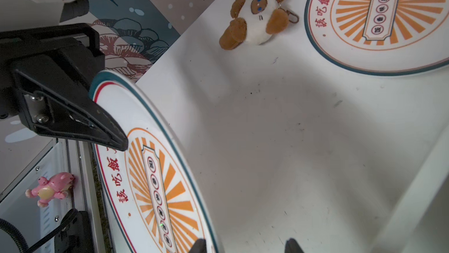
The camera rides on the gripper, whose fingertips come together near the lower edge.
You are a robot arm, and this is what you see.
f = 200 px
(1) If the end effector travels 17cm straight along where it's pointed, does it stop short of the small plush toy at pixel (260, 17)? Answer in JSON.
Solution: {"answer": true}
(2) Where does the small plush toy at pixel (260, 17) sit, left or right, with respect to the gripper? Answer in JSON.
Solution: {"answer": "right"}
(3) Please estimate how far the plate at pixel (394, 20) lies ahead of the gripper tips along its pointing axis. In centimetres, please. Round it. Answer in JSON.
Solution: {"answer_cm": 17}
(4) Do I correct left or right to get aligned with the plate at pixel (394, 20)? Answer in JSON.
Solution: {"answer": "right"}
